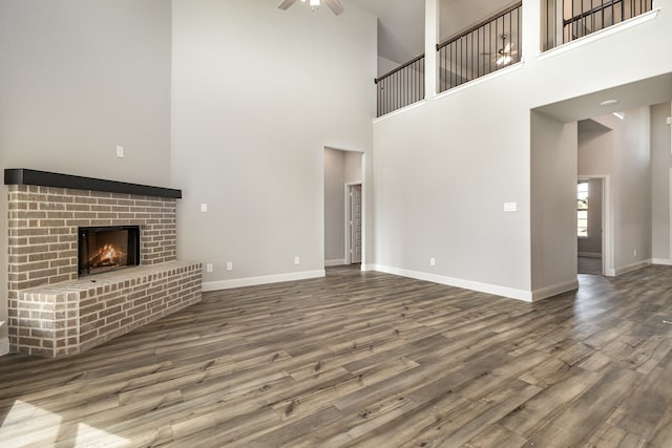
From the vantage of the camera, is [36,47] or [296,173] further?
[296,173]

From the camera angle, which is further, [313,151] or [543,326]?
[313,151]

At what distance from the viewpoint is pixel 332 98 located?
6.12 m

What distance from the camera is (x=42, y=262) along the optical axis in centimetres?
280

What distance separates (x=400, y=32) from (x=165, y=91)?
17.8 ft

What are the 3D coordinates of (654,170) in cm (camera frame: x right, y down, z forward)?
(763, -128, 757)

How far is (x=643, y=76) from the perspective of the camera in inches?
125

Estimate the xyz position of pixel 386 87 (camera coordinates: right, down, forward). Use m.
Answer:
(1.13, -3.04, 7.04)

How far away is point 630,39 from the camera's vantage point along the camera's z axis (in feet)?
10.7

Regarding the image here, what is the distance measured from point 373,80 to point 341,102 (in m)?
1.07

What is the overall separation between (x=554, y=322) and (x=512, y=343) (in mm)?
948

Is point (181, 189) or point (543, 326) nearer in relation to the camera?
point (543, 326)

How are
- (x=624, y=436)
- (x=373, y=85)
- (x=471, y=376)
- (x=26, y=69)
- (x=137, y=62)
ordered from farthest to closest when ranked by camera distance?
(x=373, y=85) → (x=137, y=62) → (x=26, y=69) → (x=471, y=376) → (x=624, y=436)

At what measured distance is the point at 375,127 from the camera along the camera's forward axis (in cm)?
671

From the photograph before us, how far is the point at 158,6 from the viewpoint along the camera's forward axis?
14.0ft

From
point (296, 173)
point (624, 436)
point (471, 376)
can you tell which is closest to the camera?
point (624, 436)

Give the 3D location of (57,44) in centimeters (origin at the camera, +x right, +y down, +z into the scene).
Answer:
(-267, -172, 302)

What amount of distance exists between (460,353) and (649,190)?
8.33 meters

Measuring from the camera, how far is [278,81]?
215 inches

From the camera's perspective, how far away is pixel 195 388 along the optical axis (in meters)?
2.06

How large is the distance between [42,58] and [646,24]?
5811 millimetres

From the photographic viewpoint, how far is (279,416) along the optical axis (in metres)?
1.77

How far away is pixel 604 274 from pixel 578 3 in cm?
512
